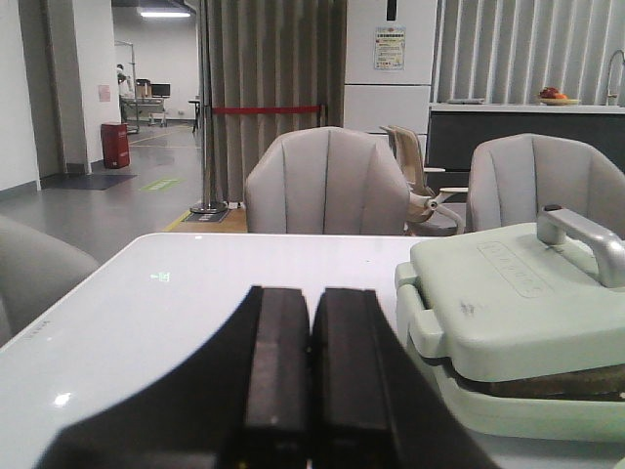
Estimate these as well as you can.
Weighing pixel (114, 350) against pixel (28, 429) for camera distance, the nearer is pixel (28, 429).
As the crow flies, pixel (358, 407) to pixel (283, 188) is 141.7 cm.
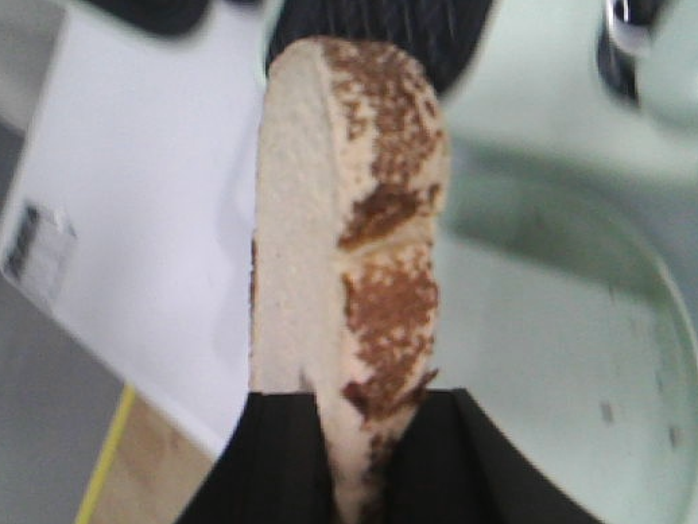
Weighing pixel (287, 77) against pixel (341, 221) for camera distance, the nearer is pixel (341, 221).
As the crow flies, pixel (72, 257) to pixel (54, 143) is 14.0 cm.
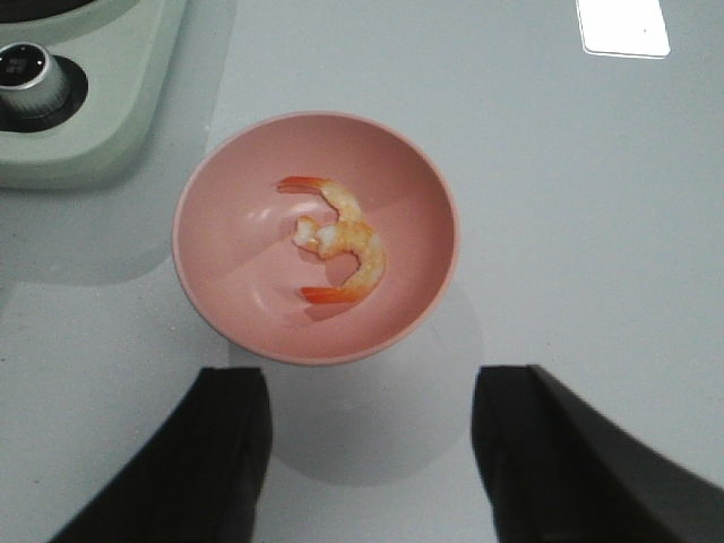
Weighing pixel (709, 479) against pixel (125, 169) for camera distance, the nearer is pixel (709, 479).
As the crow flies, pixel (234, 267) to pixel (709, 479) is 26.6 cm.
